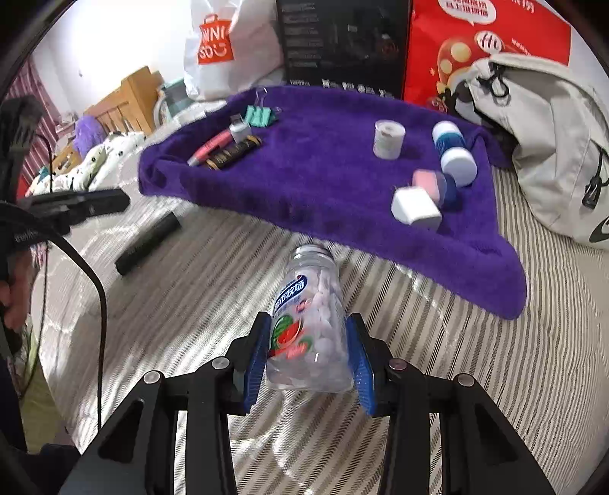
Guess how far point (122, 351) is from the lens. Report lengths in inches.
5.3 in

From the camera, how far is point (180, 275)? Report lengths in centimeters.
16.7 cm

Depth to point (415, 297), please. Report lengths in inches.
5.6 in

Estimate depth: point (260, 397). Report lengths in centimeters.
11.9 cm

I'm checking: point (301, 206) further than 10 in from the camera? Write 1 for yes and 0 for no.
0

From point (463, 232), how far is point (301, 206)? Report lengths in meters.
0.130 m

